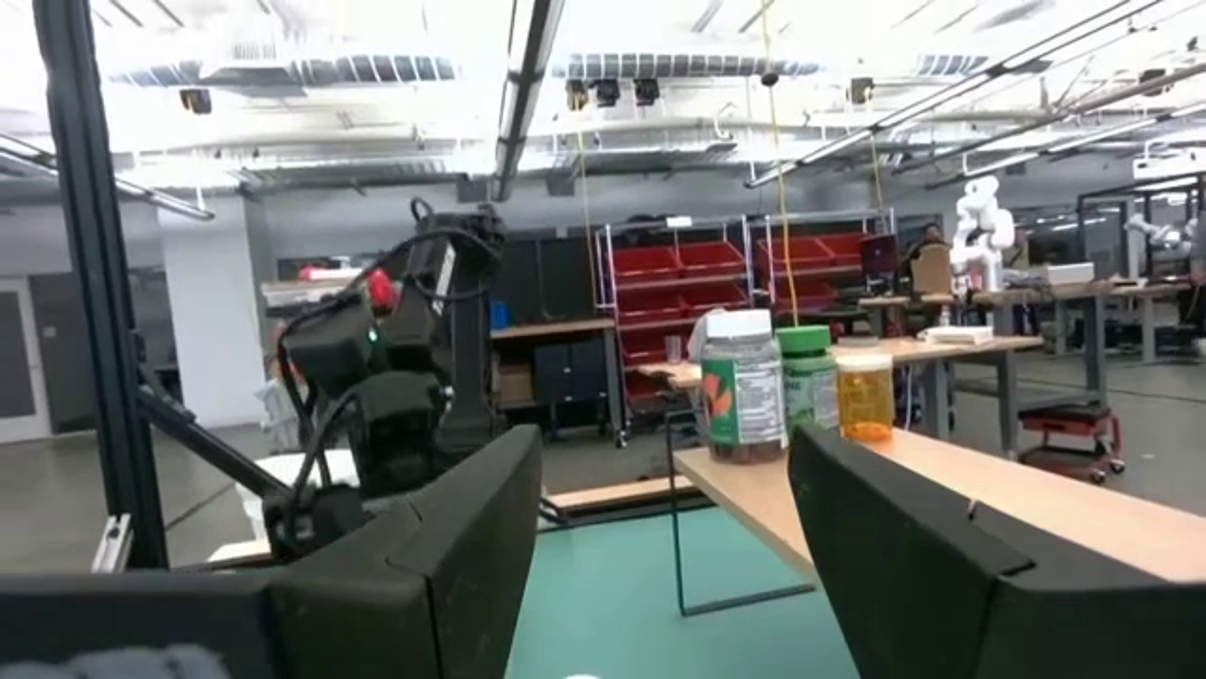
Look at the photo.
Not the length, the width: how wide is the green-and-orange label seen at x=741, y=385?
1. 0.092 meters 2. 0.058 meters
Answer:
2. 0.058 meters
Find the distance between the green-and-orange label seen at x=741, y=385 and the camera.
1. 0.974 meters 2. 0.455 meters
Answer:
2. 0.455 meters
